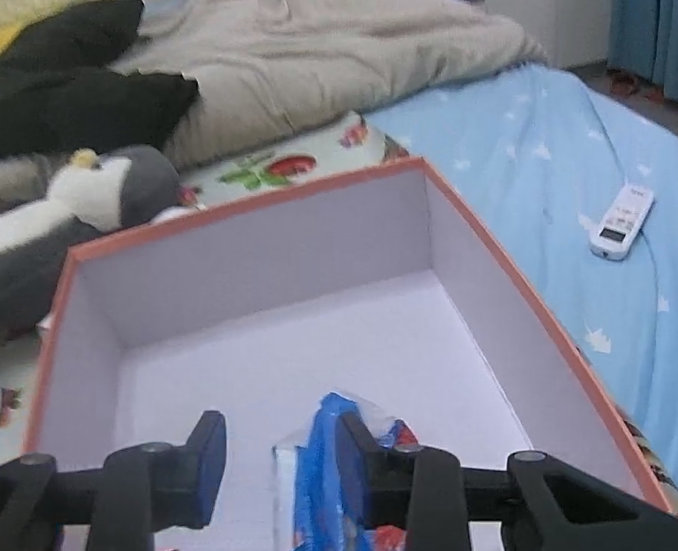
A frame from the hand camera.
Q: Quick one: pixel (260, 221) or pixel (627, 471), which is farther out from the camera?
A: Pixel (260, 221)
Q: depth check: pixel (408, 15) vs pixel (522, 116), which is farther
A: Pixel (408, 15)
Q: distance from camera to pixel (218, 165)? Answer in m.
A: 0.750 m
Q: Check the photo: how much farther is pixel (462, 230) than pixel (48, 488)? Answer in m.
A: 0.326 m
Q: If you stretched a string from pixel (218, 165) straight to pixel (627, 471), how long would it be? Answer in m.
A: 0.655 m
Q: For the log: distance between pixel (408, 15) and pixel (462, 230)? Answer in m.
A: 0.732 m
